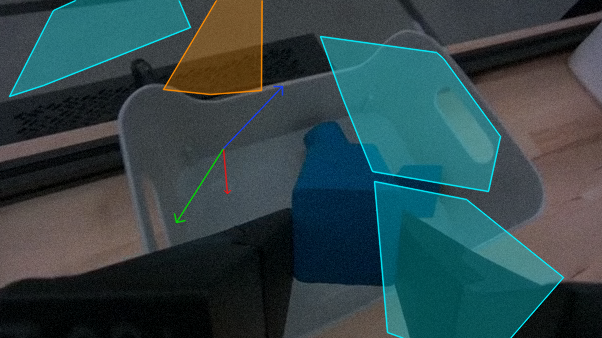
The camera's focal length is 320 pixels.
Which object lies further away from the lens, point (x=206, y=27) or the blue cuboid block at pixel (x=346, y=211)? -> Point (x=206, y=27).
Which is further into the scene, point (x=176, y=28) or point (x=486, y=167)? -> Point (x=176, y=28).
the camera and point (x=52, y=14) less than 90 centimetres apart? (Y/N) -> N.
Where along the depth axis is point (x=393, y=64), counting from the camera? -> 22.1 centimetres.
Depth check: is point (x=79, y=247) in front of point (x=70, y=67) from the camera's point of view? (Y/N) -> Y.
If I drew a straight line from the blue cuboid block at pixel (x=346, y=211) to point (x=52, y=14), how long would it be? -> 172.0 centimetres.
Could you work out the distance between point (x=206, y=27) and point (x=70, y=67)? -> 54.3 centimetres.
